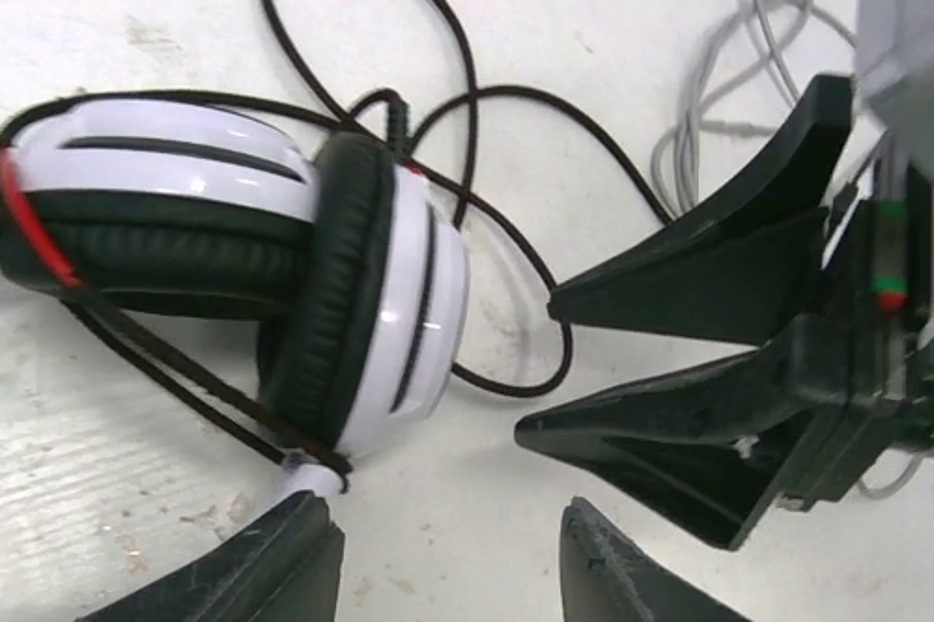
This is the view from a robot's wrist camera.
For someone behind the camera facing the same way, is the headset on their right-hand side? no
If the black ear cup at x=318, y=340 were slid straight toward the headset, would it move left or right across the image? left
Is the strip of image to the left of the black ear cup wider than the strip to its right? no
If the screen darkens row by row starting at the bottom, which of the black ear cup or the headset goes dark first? the black ear cup
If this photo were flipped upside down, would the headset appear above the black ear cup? no
